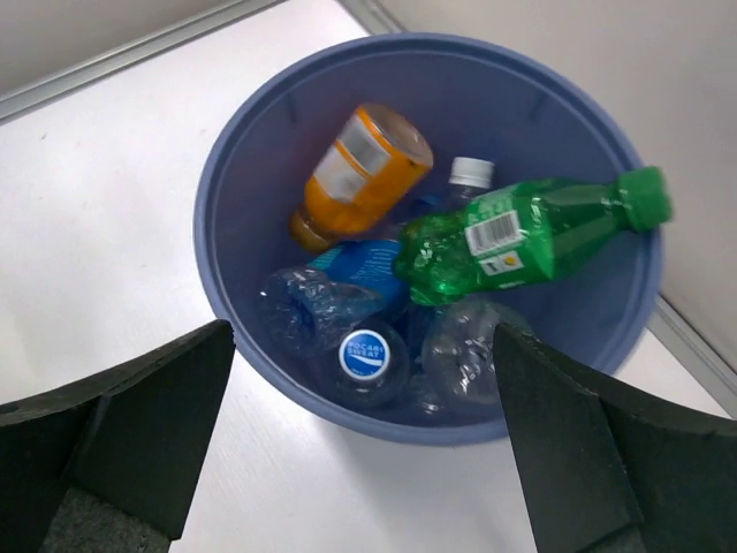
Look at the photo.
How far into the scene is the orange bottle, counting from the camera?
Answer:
292 millimetres.
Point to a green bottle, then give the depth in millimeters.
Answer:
(530, 229), 231 millimetres
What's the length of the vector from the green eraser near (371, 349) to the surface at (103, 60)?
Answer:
No green eraser in view.
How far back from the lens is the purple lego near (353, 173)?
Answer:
Not visible.
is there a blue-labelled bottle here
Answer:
Yes.
